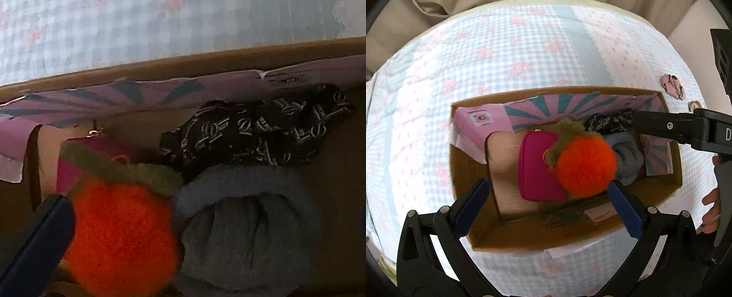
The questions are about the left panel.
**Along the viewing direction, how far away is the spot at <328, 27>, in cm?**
20.1

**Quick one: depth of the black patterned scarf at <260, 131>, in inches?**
7.0

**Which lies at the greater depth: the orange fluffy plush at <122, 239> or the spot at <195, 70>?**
orange fluffy plush at <122, 239>

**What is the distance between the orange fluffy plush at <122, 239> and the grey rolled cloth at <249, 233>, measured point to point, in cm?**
6.6

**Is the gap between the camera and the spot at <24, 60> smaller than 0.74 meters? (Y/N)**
Y

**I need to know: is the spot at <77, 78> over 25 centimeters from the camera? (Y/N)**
N

